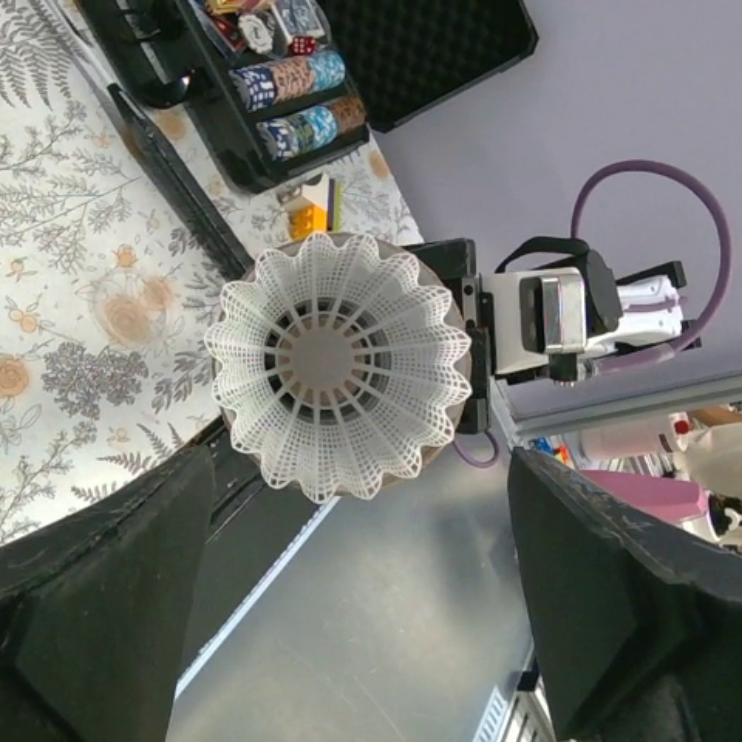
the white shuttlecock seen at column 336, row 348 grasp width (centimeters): 6
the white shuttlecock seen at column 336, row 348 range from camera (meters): 0.18
